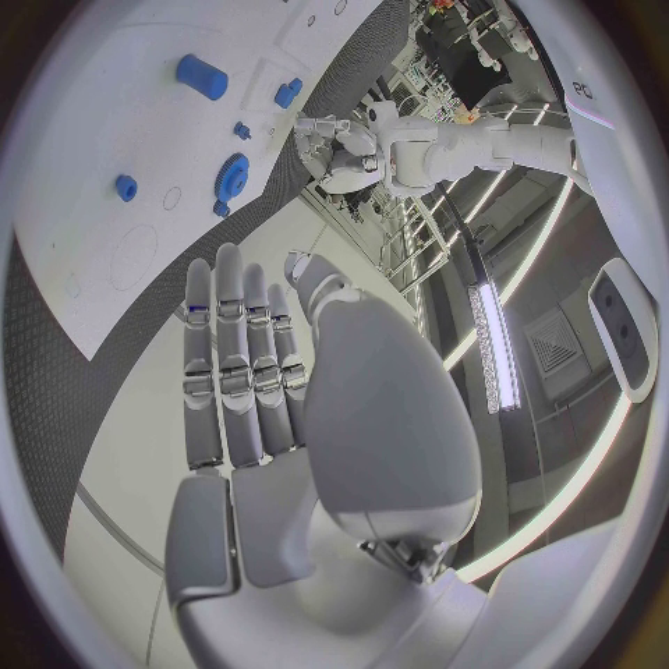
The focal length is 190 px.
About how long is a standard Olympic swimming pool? 50 metres
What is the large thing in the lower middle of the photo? A robot hand
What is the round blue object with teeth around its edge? It is a blue gear.
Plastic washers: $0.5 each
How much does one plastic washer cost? $0.5
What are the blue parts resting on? A white tabletop
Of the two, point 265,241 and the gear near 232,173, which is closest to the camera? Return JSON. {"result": "gear near 232,173"}
